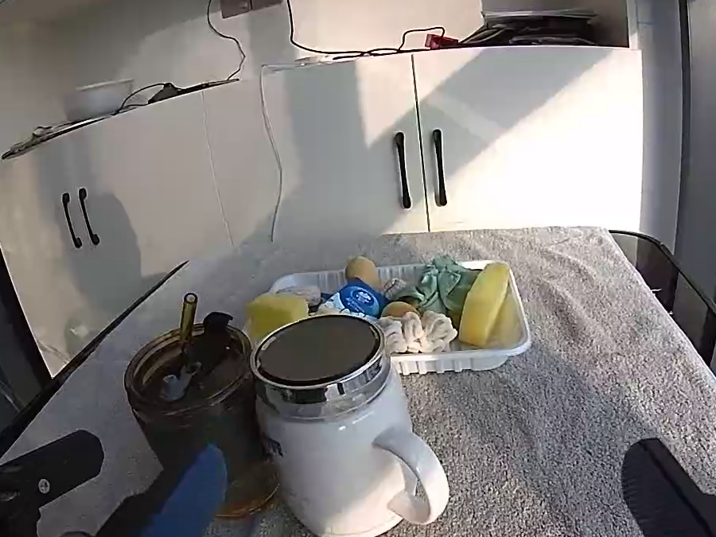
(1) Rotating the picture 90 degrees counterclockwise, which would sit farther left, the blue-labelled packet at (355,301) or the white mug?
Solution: The blue-labelled packet.
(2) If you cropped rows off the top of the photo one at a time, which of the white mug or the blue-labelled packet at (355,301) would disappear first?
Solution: The blue-labelled packet.
